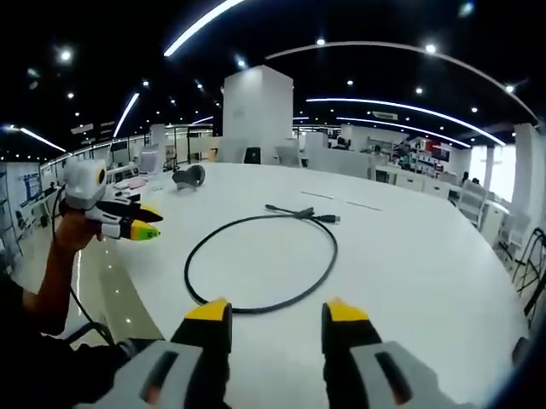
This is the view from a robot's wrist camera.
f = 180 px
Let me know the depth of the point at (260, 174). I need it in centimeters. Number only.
100.0
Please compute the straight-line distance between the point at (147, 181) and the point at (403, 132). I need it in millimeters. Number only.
6806
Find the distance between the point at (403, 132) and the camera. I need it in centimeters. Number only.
445.1
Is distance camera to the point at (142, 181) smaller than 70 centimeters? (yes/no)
No.
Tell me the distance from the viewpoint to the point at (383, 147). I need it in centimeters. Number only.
489.1
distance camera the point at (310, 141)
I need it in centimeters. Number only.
250.6
